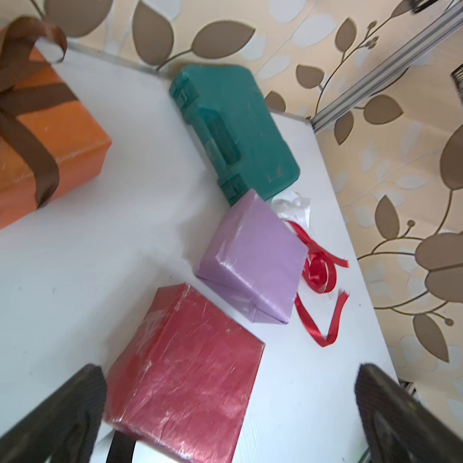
Input: From the fingertips, how far forward (along the gripper axis) is the lilac box at [250, 267]?
[a] 225 mm
[b] 688 mm
[c] 393 mm
Output: [a] 225 mm
Input: how far in front of the tool tip is the orange box at [63, 122], along the approach
[a] 106 mm
[b] 204 mm
Output: [b] 204 mm
Input: To get the orange box at [63, 122] straight ahead of the gripper, up or down in its camera view?
[a] down
[b] up
Output: [b] up
Input: Looking at this frame, should the TCP go left to align with the orange box at [63, 122]?
[a] No
[b] Yes
Output: [b] Yes
